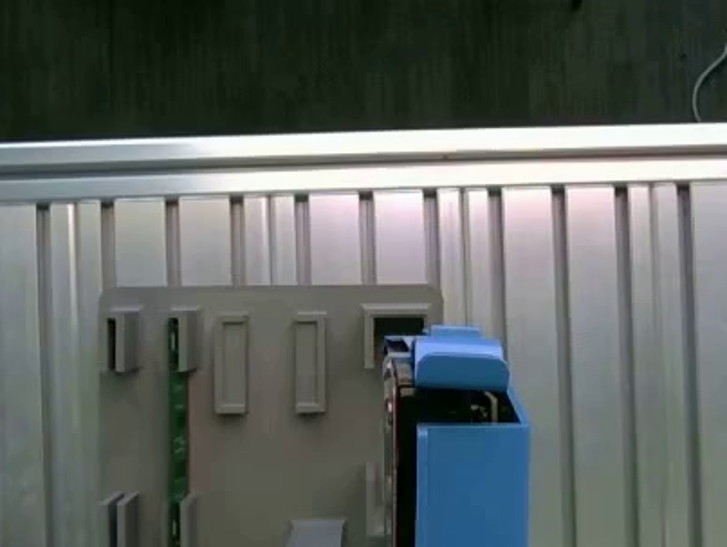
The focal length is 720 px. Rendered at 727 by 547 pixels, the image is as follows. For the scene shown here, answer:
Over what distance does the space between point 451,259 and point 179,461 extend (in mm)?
201

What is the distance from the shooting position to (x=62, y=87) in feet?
4.18

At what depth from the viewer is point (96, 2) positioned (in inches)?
50.34

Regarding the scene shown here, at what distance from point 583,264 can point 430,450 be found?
1.128ft

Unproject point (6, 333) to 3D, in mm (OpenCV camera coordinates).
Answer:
(-216, 36, 440)

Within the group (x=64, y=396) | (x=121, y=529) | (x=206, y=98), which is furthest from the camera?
(x=206, y=98)

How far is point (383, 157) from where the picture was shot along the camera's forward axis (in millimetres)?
440

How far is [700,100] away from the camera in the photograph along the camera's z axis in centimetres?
125.5

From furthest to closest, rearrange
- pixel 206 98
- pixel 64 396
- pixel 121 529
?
pixel 206 98, pixel 64 396, pixel 121 529

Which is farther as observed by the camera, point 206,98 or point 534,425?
point 206,98

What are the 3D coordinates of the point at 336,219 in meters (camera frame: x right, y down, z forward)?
(-0.016, -0.033, 0.439)

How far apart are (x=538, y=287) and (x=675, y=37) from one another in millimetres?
1036

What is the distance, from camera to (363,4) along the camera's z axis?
1269 mm

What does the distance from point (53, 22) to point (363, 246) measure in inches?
42.67

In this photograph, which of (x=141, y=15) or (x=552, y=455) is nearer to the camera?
(x=552, y=455)

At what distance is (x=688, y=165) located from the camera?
43.6 cm

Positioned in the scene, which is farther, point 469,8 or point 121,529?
point 469,8

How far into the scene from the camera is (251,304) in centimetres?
42.7

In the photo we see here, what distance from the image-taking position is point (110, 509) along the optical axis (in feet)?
1.34

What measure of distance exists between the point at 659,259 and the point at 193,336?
0.29 meters

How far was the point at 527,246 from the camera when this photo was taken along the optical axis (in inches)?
17.20

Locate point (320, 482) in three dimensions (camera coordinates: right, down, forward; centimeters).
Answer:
(-2.5, 12.5, 42.2)

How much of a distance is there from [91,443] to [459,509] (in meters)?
0.37
